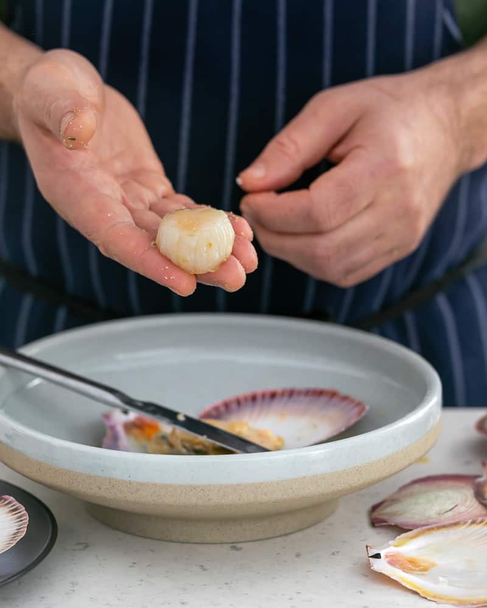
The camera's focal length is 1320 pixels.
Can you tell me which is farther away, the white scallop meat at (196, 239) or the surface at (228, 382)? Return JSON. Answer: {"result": "surface at (228, 382)"}
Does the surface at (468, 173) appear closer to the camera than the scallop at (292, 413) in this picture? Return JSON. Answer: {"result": false}
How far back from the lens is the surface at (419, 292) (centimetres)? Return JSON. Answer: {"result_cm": 87.3}
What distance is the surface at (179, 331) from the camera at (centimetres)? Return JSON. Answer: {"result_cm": 75.3}
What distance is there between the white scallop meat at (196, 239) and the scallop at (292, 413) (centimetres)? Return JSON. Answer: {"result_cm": 13.1}
